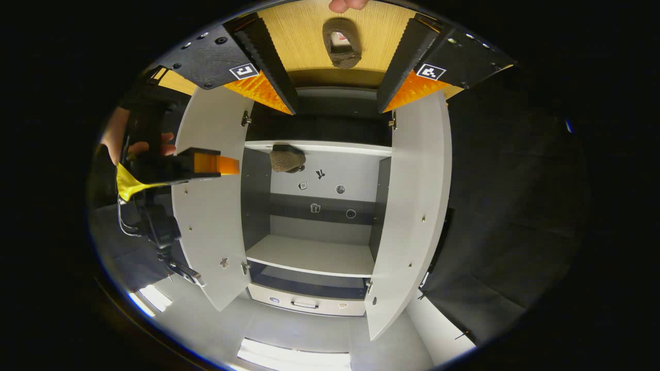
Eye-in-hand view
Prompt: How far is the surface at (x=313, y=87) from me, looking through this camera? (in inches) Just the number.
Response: 18.0

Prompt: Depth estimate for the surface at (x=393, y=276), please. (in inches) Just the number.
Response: 11.6

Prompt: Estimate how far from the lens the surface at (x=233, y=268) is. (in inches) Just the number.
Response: 16.1

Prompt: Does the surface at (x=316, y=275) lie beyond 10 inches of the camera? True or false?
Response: True.

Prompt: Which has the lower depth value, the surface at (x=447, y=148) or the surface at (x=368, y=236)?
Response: surface at (x=447, y=148)

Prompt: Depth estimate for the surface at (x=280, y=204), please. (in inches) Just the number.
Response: 29.0

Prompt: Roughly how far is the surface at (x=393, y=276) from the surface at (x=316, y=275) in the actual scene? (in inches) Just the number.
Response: 18.3

